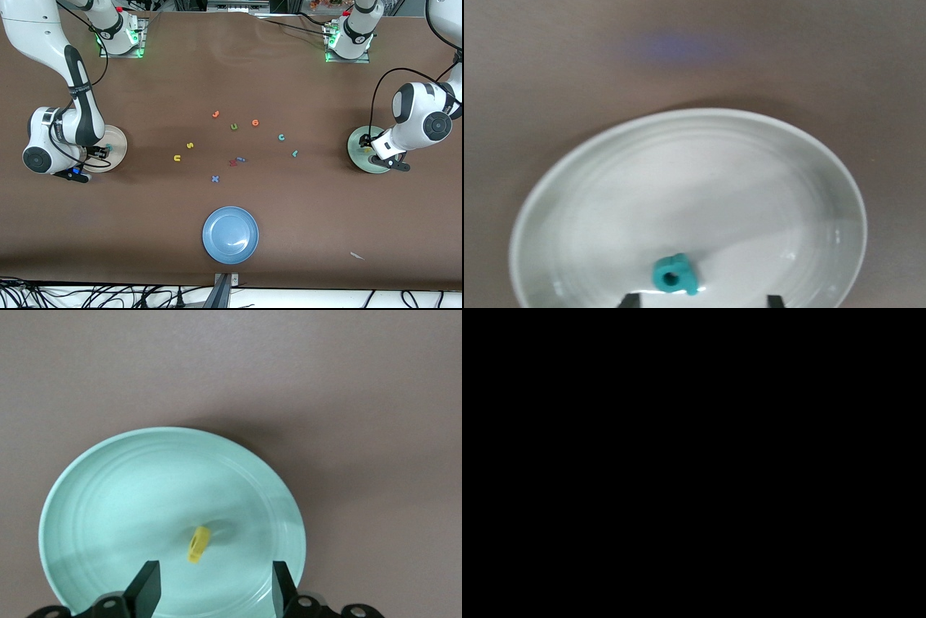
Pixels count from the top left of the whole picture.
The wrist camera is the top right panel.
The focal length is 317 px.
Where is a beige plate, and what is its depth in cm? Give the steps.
Location: (709, 185)
Endpoints: (509, 265), (866, 223)
Span in the image = √((866 - 509)² + (265 - 223)²) = 359 px
True span ≈ 19.0 cm
Depth = focal length · true span / span in the image = 317 · 19.0 / 359 = 16.8 cm
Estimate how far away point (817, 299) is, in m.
0.222
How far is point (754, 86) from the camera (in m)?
0.158
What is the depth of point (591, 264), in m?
0.187
